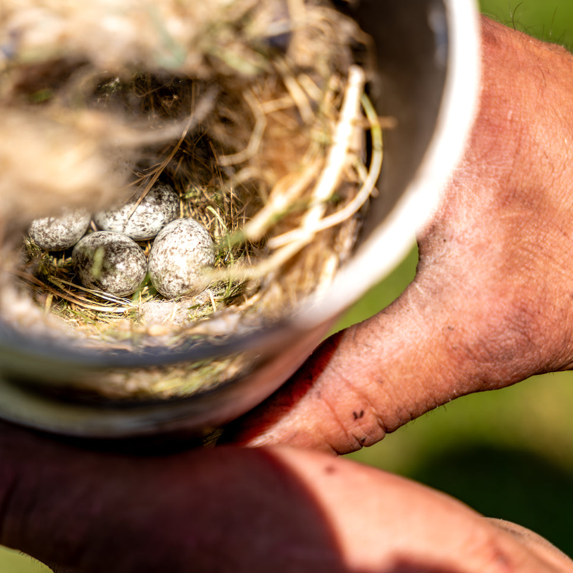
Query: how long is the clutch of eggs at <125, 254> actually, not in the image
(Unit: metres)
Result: 0.039 metres.
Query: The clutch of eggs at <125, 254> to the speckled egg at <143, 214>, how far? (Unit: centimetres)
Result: 1.0 centimetres.
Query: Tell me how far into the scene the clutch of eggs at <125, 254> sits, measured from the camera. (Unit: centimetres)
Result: 16.3 centimetres.
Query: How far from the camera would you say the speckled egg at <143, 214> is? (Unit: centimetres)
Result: 16.6 centimetres.
